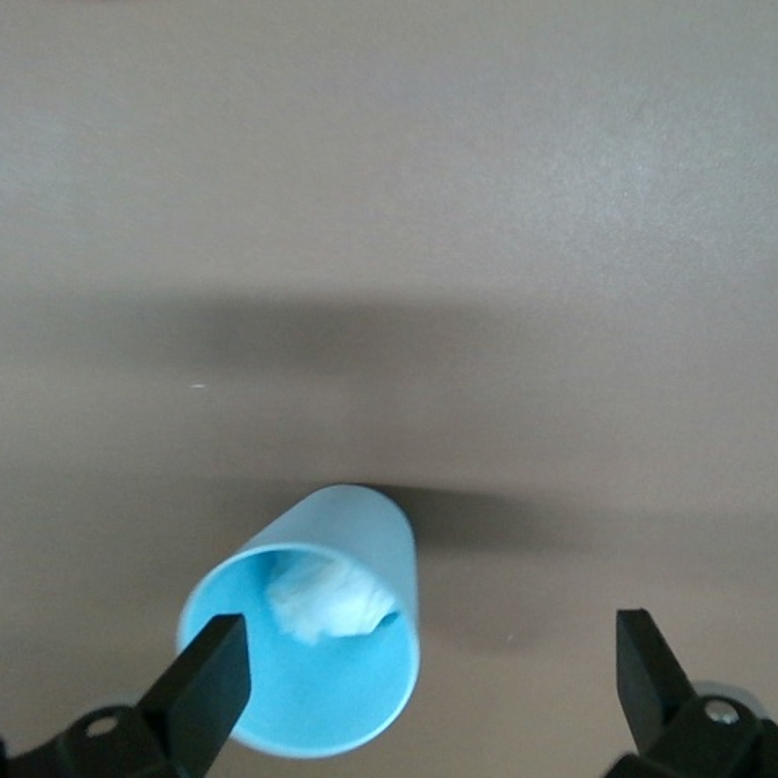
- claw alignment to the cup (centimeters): left by 4 and down by 6
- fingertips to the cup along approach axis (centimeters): 6
